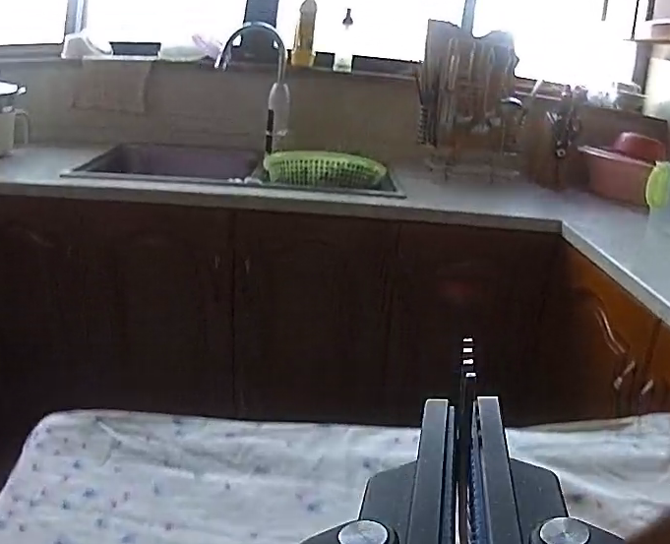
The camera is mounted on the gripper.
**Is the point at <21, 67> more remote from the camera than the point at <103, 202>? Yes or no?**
yes

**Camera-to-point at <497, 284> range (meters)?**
1.32

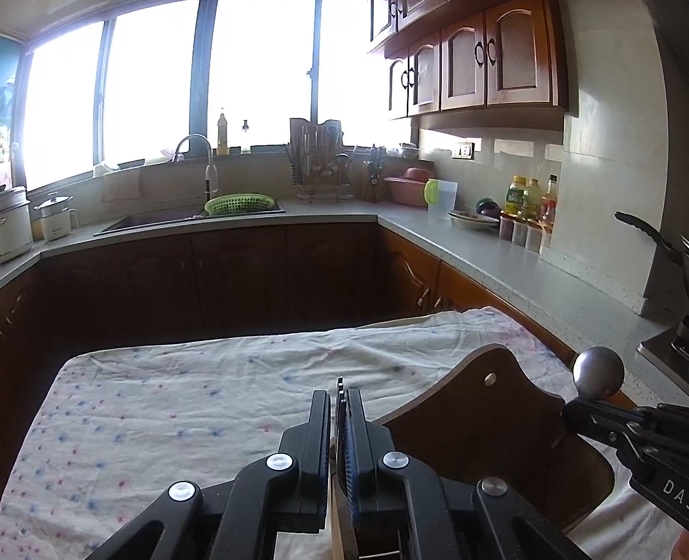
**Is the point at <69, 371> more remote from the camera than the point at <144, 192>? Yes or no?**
no

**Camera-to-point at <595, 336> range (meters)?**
0.40

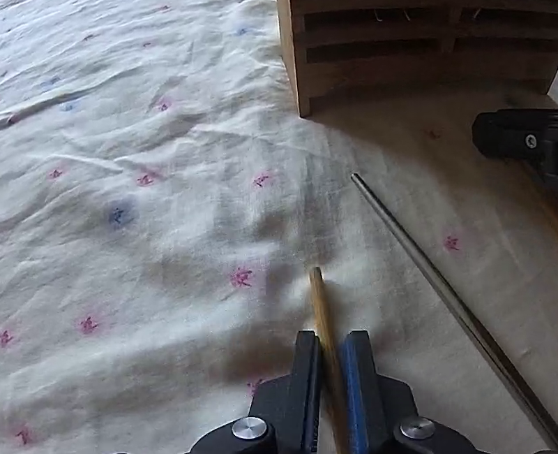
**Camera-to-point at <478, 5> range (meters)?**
0.15

